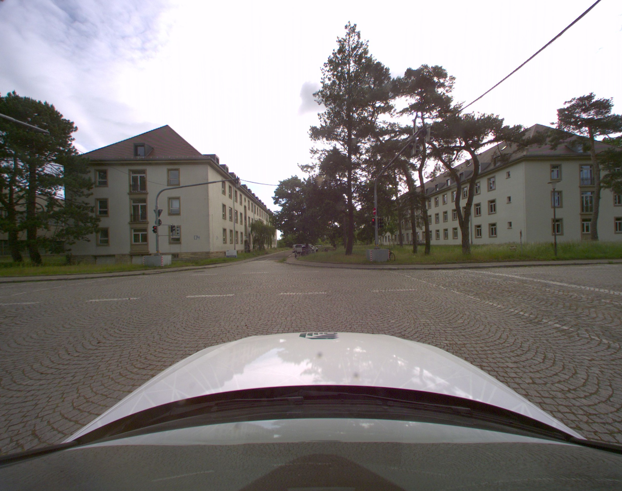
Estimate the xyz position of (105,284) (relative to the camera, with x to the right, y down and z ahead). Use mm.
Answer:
(-9484, 1820, 10541)

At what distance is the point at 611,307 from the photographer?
5.35 meters

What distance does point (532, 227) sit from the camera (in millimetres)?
29783

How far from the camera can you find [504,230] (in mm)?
33323

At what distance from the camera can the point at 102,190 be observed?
90.8 ft

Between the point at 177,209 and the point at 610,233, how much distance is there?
55.0m

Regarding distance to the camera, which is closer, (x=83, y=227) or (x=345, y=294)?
(x=345, y=294)

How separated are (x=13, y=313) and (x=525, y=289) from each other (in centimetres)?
1450

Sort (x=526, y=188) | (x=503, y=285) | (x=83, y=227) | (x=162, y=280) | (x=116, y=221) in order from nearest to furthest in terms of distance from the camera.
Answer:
(x=503, y=285) → (x=162, y=280) → (x=83, y=227) → (x=116, y=221) → (x=526, y=188)

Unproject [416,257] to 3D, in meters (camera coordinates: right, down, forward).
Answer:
(8.36, 1.07, 19.31)

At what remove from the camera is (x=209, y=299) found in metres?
6.96

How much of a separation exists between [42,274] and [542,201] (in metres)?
49.6

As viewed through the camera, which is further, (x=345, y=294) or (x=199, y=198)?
(x=199, y=198)

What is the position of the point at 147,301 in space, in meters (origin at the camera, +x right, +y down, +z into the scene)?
(-4.94, 1.65, 6.86)

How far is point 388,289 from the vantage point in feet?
25.6

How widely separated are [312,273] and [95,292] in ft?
29.1

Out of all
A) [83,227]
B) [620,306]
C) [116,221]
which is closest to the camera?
[620,306]

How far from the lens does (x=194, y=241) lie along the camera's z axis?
28070mm

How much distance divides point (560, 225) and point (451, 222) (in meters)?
16.1

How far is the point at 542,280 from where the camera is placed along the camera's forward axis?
29.1ft

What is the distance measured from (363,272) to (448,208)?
42017 millimetres

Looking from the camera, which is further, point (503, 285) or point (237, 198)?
point (237, 198)

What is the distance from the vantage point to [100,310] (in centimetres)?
599
